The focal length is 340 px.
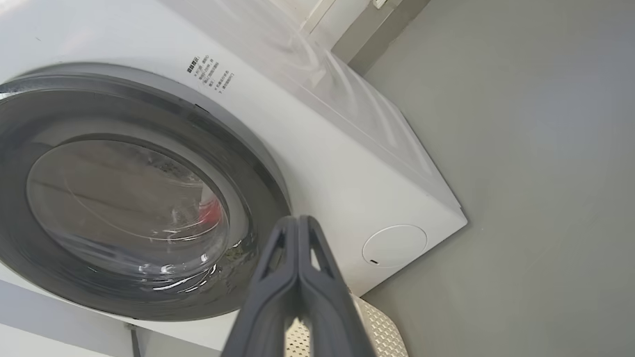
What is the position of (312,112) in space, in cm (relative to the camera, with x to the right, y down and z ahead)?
(-0.6, -7.5, 38.7)

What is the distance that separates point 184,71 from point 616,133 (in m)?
0.535

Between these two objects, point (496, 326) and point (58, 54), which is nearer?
point (58, 54)

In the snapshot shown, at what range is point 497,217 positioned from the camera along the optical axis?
0.527 metres

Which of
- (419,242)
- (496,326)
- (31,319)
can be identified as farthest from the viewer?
(31,319)

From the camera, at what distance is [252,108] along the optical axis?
37.4 centimetres

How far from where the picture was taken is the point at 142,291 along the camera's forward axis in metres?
0.542

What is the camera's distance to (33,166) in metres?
0.387

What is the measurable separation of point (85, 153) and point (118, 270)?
233 millimetres

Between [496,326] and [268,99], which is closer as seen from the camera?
[268,99]

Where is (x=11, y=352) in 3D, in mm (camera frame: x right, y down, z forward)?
(-1227, 706, 1210)

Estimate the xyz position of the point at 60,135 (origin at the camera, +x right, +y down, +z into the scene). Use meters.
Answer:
(-0.297, -0.050, 0.357)

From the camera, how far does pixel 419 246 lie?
0.558 metres

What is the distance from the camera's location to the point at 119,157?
42.3cm

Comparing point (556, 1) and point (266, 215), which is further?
point (556, 1)

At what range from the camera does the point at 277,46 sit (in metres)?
0.451

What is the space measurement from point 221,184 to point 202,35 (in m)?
0.170

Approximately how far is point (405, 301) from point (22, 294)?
5.777 ft

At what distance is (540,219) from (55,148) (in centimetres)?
62.9

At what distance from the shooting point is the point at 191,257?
21.79 inches

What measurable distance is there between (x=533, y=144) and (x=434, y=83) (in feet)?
1.055

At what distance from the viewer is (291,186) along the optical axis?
0.452 m

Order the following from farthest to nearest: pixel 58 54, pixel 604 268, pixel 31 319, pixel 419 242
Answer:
pixel 31 319 → pixel 419 242 → pixel 604 268 → pixel 58 54
